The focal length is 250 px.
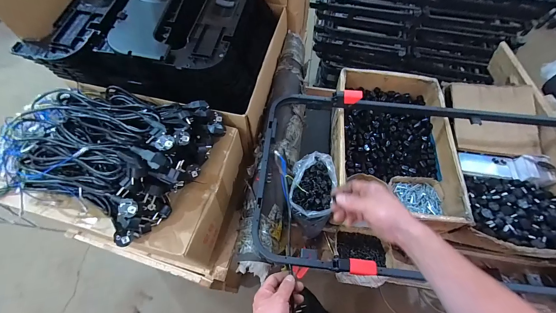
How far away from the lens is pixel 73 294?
128.4cm

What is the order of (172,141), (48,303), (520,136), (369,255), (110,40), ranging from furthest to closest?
(48,303) → (520,136) → (369,255) → (110,40) → (172,141)

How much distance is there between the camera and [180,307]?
4.245 ft

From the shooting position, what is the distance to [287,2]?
3.021ft

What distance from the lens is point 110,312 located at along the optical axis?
1.260 metres

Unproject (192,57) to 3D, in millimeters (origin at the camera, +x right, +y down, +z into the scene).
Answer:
(-221, -255, 642)

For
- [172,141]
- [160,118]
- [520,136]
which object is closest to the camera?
[172,141]

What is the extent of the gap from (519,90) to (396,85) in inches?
17.18

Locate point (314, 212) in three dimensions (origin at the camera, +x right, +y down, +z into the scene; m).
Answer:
(0.094, 0.146, 0.645)

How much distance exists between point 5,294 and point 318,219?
5.530 feet

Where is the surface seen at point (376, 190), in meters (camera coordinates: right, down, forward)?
(0.189, 0.065, 0.478)

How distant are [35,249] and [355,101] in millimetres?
1791

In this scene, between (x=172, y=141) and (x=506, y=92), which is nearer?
(x=172, y=141)

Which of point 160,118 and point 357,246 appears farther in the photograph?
point 357,246

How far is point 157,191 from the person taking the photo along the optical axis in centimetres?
51.8

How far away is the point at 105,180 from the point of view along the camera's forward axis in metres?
0.492

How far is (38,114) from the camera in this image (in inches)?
24.21

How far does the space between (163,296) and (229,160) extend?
108.2cm

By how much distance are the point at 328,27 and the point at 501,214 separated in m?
1.203

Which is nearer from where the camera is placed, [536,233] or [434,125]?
[536,233]

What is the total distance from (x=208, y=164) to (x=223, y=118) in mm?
137

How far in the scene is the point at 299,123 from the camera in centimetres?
78.4

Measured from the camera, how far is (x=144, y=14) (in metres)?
0.680
